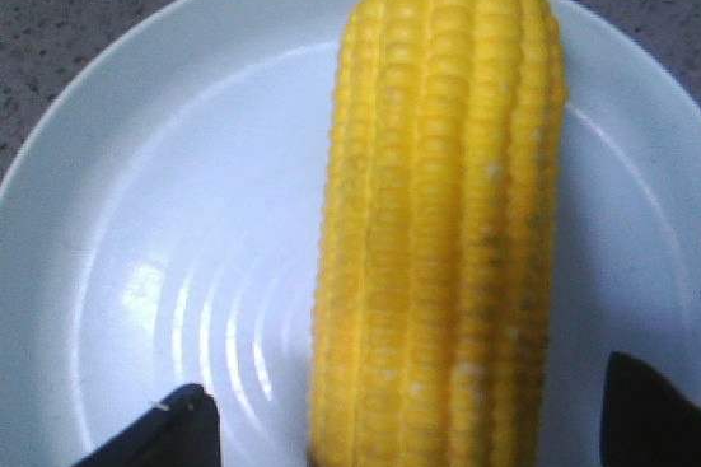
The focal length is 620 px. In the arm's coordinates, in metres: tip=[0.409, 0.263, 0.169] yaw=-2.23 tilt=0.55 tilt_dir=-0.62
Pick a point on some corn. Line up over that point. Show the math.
Corn: pixel (430, 307)
Going straight down, the gripper lands at: (419, 425)
Offset right in the image ≈ 0.003 m
Offset up in the image ≈ 0.021 m
Image right, in the arm's axes = (cos(yaw), sin(yaw)) = (cos(-2.23), sin(-2.23)) = (-0.612, -0.790)
Image up, in the arm's axes = (-sin(yaw), cos(yaw)) = (0.790, -0.612)
Move = offset right × image right + offset up × image up = 0.003 × (-0.612, -0.790) + 0.021 × (0.790, -0.612) = (0.015, -0.015) m
New position = tip + move = (0.409, 0.263) + (0.015, -0.015) = (0.424, 0.248) m
Distance to move = √(0.015² + (-0.015)²) = 0.021 m
Lined up before moving (within 0.02 m)? 0.021 ≥ 0.02, so no
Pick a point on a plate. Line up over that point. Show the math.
Plate: pixel (159, 208)
Going straight down, the gripper lands at: (419, 425)
Offset right in the image ≈ -0.065 m
Offset up in the image ≈ 0.052 m
Image right, in the arm's axes = (cos(yaw), sin(yaw)) = (cos(-2.23), sin(-2.23)) = (-0.612, -0.790)
Image up, in the arm's axes = (-sin(yaw), cos(yaw)) = (0.790, -0.612)
Move = offset right × image right + offset up × image up = -0.065 × (-0.612, -0.790) + 0.052 × (0.790, -0.612) = (0.081, 0.020) m
New position = tip + move = (0.409, 0.263) + (0.081, 0.020) = (0.490, 0.283) m
Distance to move = √(0.081² + 0.020²) = 0.083 m
Lined up before moving (within 0.02 m)? 0.083 ≥ 0.02, so no
